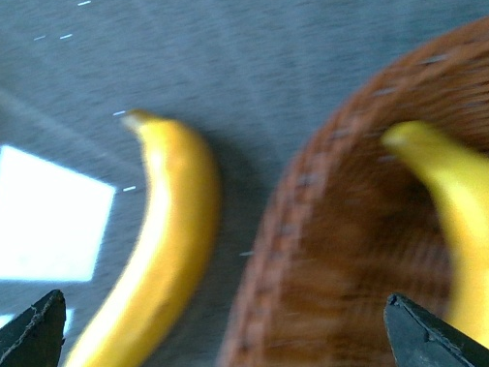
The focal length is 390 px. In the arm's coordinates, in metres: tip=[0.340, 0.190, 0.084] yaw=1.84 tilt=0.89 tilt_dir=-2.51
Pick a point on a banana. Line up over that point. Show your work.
Banana: pixel (151, 293)
Spot straight below the gripper: (278, 313)
Gap right in the picture ≈ -0.072 m
Gap up in the picture ≈ 0.012 m
Picture right, in the arm's axes = (cos(yaw), sin(yaw)) = (cos(1.84), sin(1.84)) = (-0.266, 0.964)
Picture up, in the arm's axes = (-sin(yaw), cos(yaw)) = (-0.964, -0.266)
Move = gap right × picture right + gap up × picture up = -0.072 × (-0.266, 0.964) + 0.012 × (-0.964, -0.266) = (0.008, -0.073) m
Goal = tip + move = (0.340, 0.190) + (0.008, -0.073) = (0.348, 0.117) m
Length of the move = √(0.008² + (-0.073)²) = 0.073 m
Already lined up (within 0.02 m)? 0.073 ≥ 0.02, so no
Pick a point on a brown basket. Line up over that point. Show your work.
Brown basket: pixel (350, 236)
Spot straight below the gripper: (278, 313)
Gap right in the picture ≈ 0.031 m
Gap up in the picture ≈ 0.037 m
Picture right, in the arm's axes = (cos(yaw), sin(yaw)) = (cos(1.84), sin(1.84)) = (-0.266, 0.964)
Picture up, in the arm's axes = (-sin(yaw), cos(yaw)) = (-0.964, -0.266)
Move = gap right × picture right + gap up × picture up = 0.031 × (-0.266, 0.964) + 0.037 × (-0.964, -0.266) = (-0.044, 0.020) m
Goal = tip + move = (0.340, 0.190) + (-0.044, 0.020) = (0.296, 0.210) m
Length of the move = √((-0.044)² + 0.020²) = 0.048 m
Already lined up (within 0.02 m)? 0.048 ≥ 0.02, so no
